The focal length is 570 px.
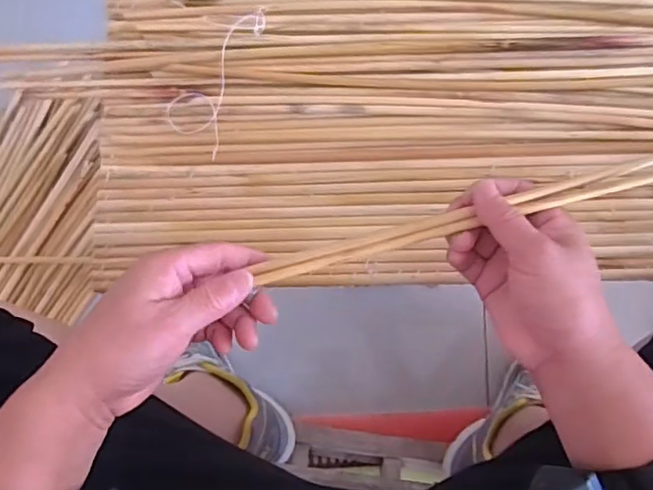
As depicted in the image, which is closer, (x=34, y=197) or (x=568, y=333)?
(x=568, y=333)

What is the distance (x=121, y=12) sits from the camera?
0.479m

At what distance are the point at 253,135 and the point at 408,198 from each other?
0.135m

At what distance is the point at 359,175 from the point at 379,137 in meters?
0.035

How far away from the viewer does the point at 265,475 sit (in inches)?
19.24

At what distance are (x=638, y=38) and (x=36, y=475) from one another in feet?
1.713

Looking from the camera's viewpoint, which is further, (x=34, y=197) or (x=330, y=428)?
(x=34, y=197)

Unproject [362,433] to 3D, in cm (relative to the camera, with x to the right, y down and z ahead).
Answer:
(4.3, 22.9, 69.4)

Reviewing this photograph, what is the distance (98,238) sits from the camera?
449 mm

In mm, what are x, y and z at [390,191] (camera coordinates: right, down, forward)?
(51, -43, 457)

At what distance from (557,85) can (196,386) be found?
1.543 ft

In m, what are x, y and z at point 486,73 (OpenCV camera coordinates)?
(0.129, -0.138, 0.461)

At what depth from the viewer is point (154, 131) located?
1.517ft

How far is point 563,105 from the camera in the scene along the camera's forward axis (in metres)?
0.463

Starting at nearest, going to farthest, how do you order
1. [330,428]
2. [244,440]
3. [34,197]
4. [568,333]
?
[568,333]
[244,440]
[330,428]
[34,197]

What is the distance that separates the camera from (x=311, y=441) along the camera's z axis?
70.0 cm

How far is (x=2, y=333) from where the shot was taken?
1.339 feet

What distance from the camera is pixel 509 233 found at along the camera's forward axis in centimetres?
33.2

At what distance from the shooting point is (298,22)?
0.474 metres

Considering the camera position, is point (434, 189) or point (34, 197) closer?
point (434, 189)

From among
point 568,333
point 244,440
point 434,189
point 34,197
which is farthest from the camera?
point 34,197

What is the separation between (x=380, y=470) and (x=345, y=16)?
1.724 ft

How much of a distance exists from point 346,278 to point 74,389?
0.685 feet
